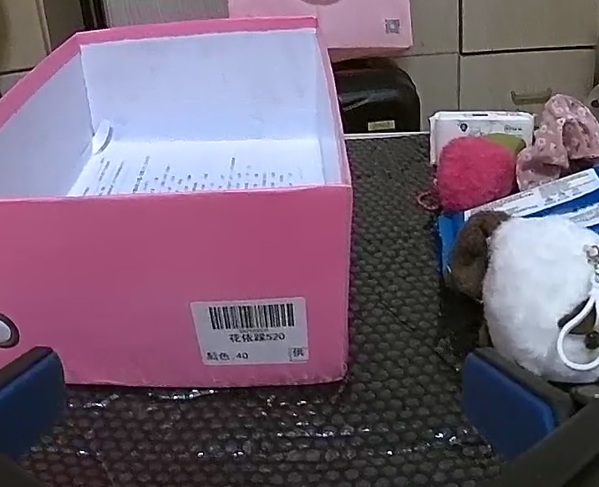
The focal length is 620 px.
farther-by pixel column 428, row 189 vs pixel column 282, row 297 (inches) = 8
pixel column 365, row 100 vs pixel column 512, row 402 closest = pixel column 512, row 402
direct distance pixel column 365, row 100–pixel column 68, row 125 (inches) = 26
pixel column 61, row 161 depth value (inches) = 18
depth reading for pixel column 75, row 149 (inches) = 19
